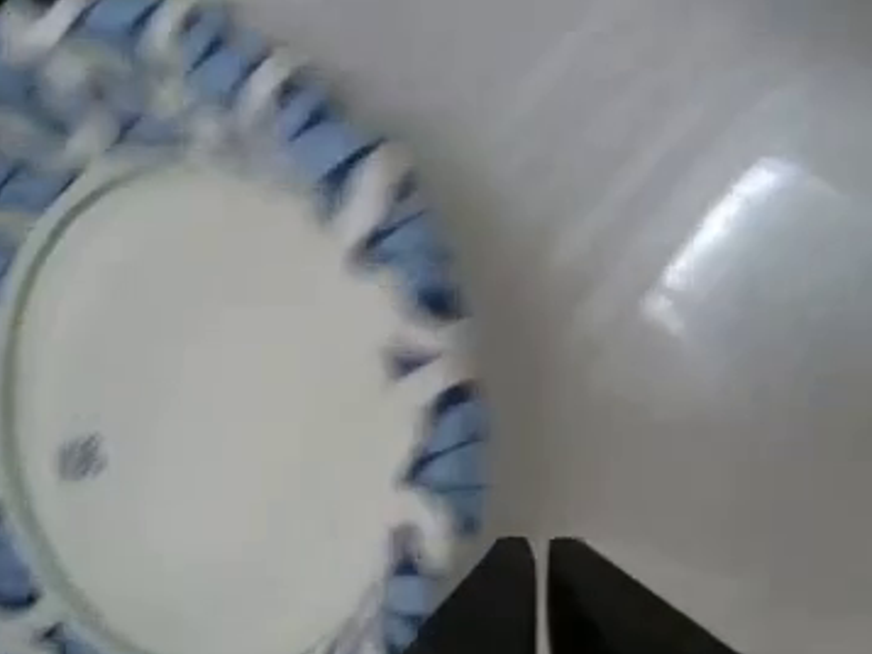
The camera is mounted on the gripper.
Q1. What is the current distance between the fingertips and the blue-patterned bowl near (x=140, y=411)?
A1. 0.137 m from the fingertips.

